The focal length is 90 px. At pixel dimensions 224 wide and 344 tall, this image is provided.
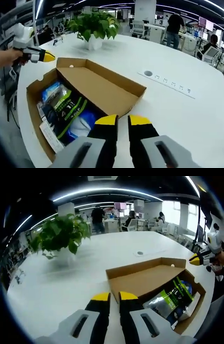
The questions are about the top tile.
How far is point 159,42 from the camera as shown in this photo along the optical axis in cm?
239.6

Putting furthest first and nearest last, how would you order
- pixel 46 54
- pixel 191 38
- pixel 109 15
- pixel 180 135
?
pixel 191 38, pixel 109 15, pixel 46 54, pixel 180 135

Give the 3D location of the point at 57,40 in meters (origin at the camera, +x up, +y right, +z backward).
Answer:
(0.561, -0.769, -0.965)

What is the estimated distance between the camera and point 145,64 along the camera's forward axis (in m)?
0.456

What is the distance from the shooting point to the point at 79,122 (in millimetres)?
189

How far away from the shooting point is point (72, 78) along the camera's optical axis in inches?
10.42

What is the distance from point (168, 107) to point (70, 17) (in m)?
7.115

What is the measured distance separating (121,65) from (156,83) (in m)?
0.199

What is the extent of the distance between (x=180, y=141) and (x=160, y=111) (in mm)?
120

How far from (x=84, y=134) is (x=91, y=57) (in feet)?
1.502

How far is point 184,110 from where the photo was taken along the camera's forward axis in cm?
22.9

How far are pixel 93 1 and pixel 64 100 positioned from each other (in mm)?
6980

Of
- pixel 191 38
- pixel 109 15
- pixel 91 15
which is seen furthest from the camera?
pixel 191 38

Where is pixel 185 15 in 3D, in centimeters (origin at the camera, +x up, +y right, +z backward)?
(412.1, 435.4, -282.5)

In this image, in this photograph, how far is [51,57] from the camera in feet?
0.840

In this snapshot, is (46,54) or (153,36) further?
(153,36)

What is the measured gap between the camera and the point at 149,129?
70 millimetres

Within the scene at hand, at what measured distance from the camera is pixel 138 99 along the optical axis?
250 millimetres

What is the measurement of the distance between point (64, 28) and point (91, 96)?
22.089 feet

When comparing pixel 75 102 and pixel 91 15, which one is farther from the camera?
pixel 91 15

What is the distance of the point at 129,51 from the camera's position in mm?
583

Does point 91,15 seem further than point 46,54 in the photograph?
Yes

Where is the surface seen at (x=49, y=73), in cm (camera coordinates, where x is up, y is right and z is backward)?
(3.4, -23.7, -28.0)
